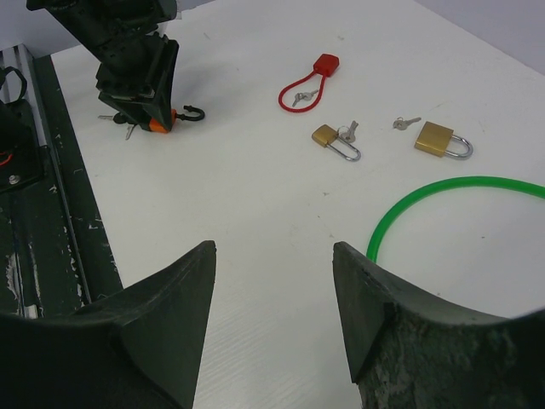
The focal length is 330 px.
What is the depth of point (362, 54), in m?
0.587
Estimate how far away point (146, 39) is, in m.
0.410
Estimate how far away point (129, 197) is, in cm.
44.6
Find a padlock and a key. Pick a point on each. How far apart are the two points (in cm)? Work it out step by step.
Padlock: pixel (434, 140), depth ≈ 44.8 cm
Key: pixel (400, 123), depth ≈ 48.6 cm
Difference across the image ≈ 4.5 cm
Depth difference = 48.6 − 44.8 = 3.8 cm
Total distance = √(difference across the image² + depth difference²) = √(4.5² + 3.8²) = 5.9 cm
